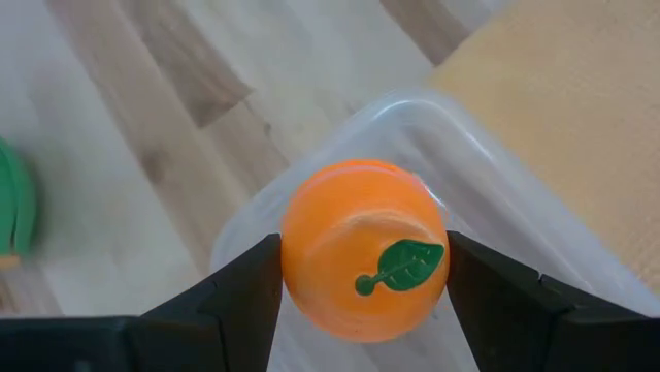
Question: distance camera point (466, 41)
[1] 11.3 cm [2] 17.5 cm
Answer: [2]

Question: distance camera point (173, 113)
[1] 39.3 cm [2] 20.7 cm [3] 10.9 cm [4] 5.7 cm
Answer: [2]

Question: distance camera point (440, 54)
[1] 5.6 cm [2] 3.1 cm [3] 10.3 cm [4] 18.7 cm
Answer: [4]

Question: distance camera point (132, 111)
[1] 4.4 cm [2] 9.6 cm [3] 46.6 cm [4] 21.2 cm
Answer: [4]

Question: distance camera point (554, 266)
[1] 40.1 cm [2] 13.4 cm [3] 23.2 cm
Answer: [2]

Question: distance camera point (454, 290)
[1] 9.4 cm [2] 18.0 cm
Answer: [1]

